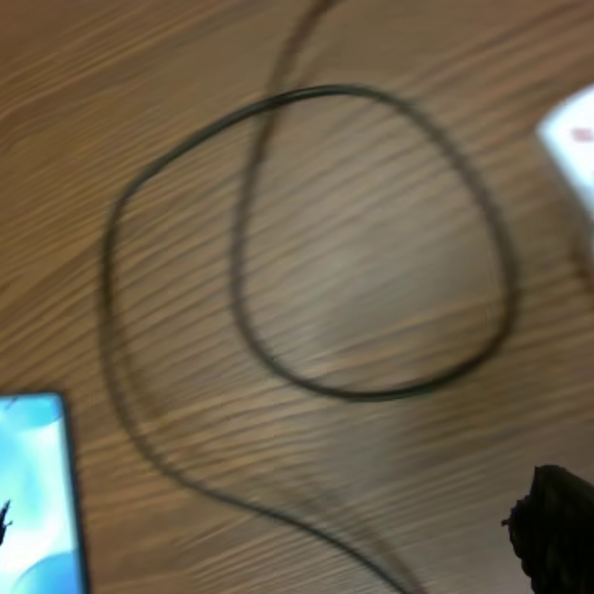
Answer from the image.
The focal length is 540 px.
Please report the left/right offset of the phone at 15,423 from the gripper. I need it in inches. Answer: Left by 6.5 inches.
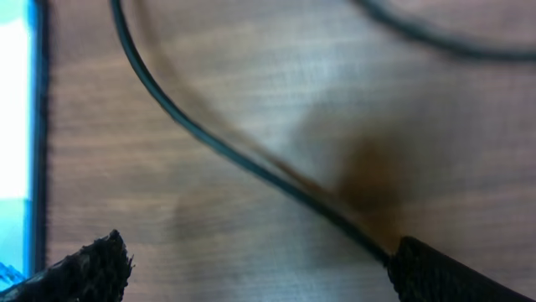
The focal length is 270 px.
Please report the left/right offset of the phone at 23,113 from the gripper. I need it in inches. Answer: Left by 4.6 inches.
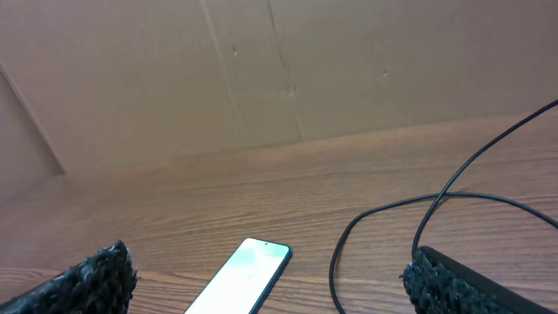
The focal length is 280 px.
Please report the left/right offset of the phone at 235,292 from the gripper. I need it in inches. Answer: Left by 1.8 inches.
